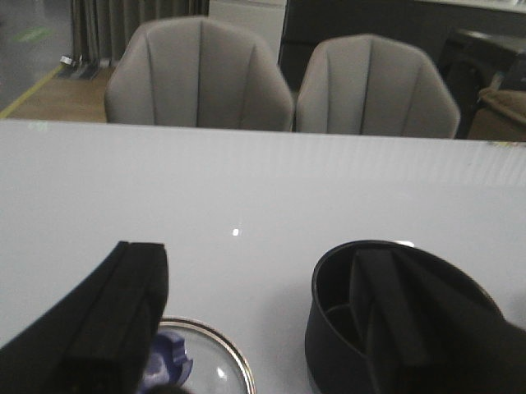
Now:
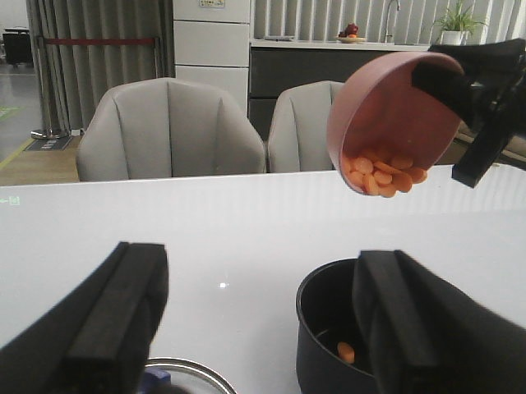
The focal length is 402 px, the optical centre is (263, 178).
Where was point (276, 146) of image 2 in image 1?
[306, 102]
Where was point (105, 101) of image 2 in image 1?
[137, 37]
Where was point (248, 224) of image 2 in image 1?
[270, 185]
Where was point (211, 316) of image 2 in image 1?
[226, 277]
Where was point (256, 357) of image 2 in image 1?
[265, 324]
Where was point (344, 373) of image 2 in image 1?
[353, 362]
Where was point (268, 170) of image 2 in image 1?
[294, 127]
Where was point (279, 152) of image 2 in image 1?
[308, 109]
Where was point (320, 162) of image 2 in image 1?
[350, 122]
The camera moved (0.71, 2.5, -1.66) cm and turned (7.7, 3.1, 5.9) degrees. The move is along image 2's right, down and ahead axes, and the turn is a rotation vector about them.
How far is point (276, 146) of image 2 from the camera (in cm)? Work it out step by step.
In image 1: (306, 102)
Lens distortion: small
Without the rotation = (306, 102) rotated by (-7.7, -3.1, -5.9) degrees = (278, 154)
Parallax in y = 154 - 146 = 8 px, too small to triangulate
Estimated depth ≈ 113.4 cm
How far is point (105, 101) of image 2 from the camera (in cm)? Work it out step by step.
In image 1: (137, 37)
Lens distortion: small
Without the rotation = (137, 37) rotated by (-7.7, -3.1, -5.9) degrees = (107, 107)
Parallax in y = 107 - 101 = 6 px, too small to triangulate
Estimated depth ≈ 107.6 cm
